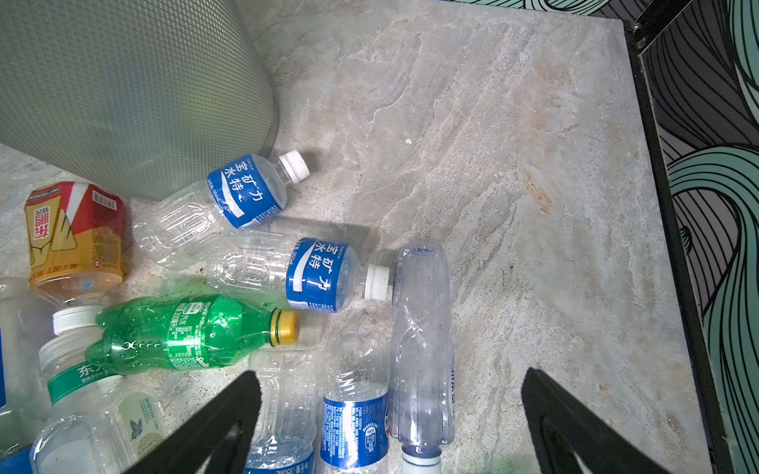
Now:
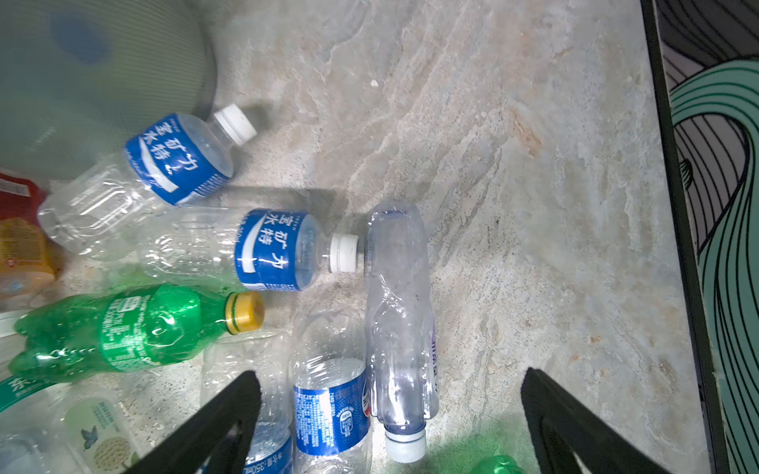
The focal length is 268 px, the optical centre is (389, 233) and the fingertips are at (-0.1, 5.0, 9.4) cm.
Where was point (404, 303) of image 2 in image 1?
[425, 334]
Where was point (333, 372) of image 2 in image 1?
[361, 388]
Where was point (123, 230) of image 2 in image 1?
[193, 246]
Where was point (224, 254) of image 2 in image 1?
[277, 274]
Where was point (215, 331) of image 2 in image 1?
[257, 341]
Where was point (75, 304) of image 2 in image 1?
[147, 304]
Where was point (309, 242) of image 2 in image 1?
[344, 270]
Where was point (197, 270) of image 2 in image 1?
[253, 285]
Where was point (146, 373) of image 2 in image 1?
[185, 376]
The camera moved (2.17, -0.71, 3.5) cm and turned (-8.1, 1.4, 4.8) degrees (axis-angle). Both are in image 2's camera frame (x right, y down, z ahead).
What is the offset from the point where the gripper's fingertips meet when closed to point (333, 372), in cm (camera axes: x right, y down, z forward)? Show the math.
Same point in image 1: (361, 388)
Lens distortion: small
Corrected for the turn = (361, 388) rotated by (8.1, -1.4, -4.8) degrees = (367, 343)
Disparity in x = 367 − 333 = 34 px
Pixels from centre = 367 − 389 = -22 px
Depth = (focal length × move right − pixels from centre × move ahead) ÷ disparity = (268 × 2.17 − (-22) × 3.5) ÷ 34 = (581.56 − (-77)) ÷ 34 = 658.56 ÷ 34 = 19.4 cm
Right of the camera ≈ -4.1 cm
Down from the camera ≈ 9.5 cm
From the fingertips = (right, down, depth) − fingertips = (-4.1, 9.5, 19.4) − (-0.1, 5.0, 9.4) = (-4.0, 4.5, 10.0) cm
Between the fingers? no
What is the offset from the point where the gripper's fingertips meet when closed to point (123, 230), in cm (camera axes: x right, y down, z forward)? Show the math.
Same point in image 1: (193, 246)
Lens distortion: small
Corrected for the turn = (193, 246) rotated by (8.1, -1.4, -4.8) degrees = (183, 225)
Disparity in x = 183 − 123 = 60 px
Pixels from centre = 183 − 389 = -206 px
Depth = (focal length × move right − pixels from centre × move ahead) ÷ disparity = (268 × 2.17 − (-206) × 3.5) ÷ 60 = (581.56 − (-721)) ÷ 60 = 1302.56 ÷ 60 = 21.7 cm
Right of the camera ≈ -21.7 cm
Down from the camera ≈ -0.2 cm
From the fingertips = (right, down, depth) − fingertips = (-21.7, -0.2, 21.7) − (-0.1, 5.0, 9.4) = (-21.6, -5.2, 12.3) cm
Between the fingers? no
